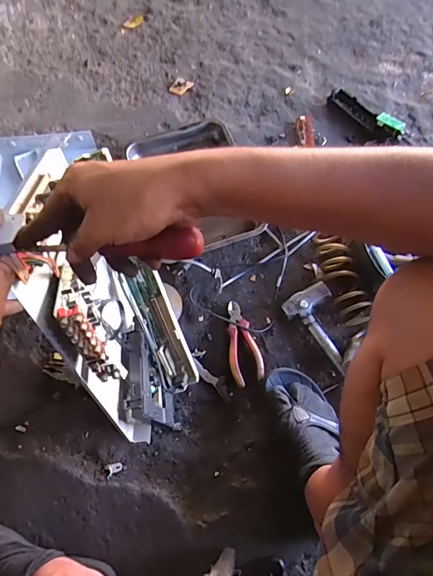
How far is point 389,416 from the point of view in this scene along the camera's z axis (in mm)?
304

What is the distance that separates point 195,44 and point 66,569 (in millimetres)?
1266

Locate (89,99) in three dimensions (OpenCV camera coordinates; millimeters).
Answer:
(-337, -501, 1027)

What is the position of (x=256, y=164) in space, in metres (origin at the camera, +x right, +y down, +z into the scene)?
(0.028, -0.087, 0.268)

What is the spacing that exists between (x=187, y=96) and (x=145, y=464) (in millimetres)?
911

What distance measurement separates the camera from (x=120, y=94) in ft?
3.420

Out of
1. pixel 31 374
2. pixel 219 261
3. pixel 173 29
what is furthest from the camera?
pixel 173 29

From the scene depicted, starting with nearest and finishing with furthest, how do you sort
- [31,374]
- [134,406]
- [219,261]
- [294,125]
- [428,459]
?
[428,459]
[134,406]
[31,374]
[219,261]
[294,125]

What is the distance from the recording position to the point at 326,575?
1.224 feet

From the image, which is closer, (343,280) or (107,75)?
(343,280)

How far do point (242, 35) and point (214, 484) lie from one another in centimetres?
118.9

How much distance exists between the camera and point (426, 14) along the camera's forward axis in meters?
1.169

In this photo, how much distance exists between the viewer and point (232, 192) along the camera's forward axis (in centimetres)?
28.2

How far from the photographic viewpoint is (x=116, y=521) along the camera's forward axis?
65.5cm

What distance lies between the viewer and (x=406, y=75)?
1.077m

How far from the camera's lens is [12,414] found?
0.718 meters

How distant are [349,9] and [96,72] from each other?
79.8 centimetres

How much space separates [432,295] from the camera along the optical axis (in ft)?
0.945

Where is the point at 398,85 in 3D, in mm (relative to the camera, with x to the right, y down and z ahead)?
(514, -571, 1068)

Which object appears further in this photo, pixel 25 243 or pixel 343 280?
pixel 343 280

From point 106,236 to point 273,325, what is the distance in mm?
550

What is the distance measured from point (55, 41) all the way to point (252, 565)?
1.370 metres

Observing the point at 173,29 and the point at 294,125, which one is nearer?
the point at 294,125
